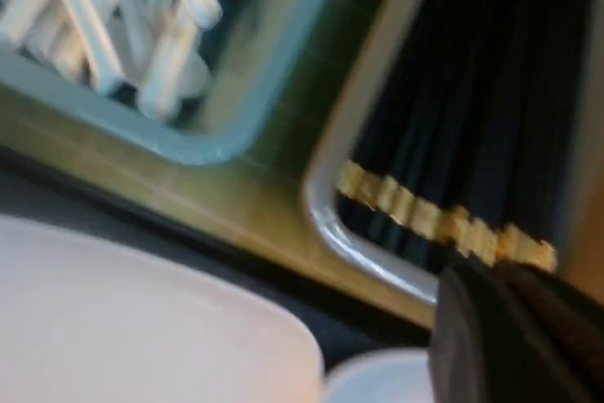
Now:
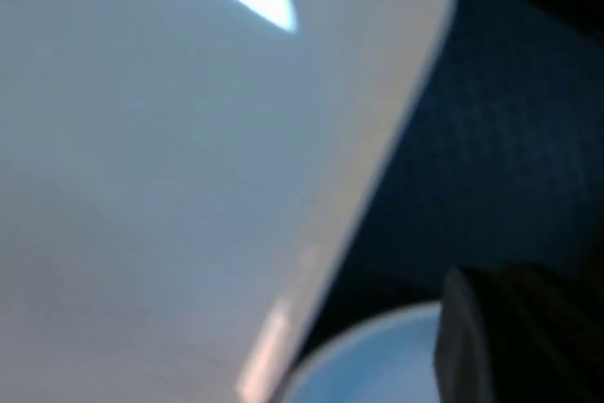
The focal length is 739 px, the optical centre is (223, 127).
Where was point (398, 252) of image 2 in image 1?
out of view
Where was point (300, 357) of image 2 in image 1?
out of view
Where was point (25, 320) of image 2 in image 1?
out of view
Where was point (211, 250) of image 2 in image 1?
out of view
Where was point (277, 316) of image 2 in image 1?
out of view
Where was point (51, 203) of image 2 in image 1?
out of view
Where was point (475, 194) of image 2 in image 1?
out of view
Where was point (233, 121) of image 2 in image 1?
out of view
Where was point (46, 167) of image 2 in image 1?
out of view
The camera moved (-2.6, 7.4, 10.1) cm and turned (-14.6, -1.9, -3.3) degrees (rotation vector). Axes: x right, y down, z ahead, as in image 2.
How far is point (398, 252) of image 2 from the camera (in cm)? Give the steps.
Match in image 1: out of view, so can't triangulate
Depth ≈ 32.3 cm
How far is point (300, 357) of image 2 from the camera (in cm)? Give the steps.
Match in image 1: out of view, so can't triangulate
Depth ≈ 31.7 cm
